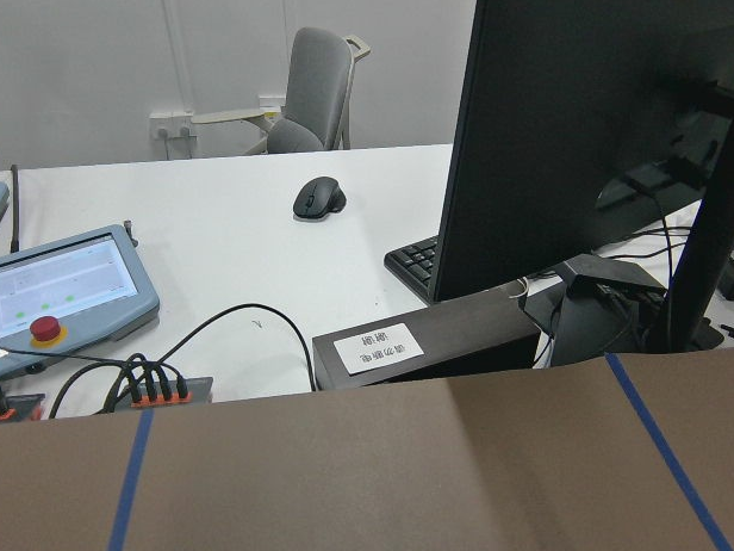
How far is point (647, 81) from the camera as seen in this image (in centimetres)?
45.6

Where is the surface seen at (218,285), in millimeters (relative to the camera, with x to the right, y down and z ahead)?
(-201, 14, 748)

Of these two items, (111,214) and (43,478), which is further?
(111,214)

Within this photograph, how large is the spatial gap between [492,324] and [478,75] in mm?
290

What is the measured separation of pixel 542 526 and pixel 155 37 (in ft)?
7.071

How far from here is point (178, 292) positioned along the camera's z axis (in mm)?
736

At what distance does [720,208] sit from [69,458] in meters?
0.592

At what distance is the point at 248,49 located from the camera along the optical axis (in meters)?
2.108

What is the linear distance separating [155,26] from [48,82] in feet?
1.543

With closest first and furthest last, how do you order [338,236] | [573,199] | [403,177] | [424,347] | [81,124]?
1. [573,199]
2. [424,347]
3. [338,236]
4. [403,177]
5. [81,124]

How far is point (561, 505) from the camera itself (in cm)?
38.7

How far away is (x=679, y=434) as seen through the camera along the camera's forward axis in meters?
0.432

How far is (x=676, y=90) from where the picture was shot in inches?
19.05

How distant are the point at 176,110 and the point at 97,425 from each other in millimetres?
2001

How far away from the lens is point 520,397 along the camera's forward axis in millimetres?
462

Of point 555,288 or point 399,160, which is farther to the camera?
point 399,160

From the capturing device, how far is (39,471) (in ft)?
1.337

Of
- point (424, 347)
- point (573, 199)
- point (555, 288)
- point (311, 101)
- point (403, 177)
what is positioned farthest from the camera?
point (311, 101)

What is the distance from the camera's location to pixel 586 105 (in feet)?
1.437

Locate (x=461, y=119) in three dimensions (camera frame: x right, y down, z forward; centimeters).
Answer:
(6.8, -11.1, 39.3)

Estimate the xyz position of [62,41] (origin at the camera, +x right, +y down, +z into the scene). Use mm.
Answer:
(-1103, -849, 1983)

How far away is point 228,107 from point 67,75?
0.593m

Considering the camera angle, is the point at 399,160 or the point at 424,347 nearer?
the point at 424,347
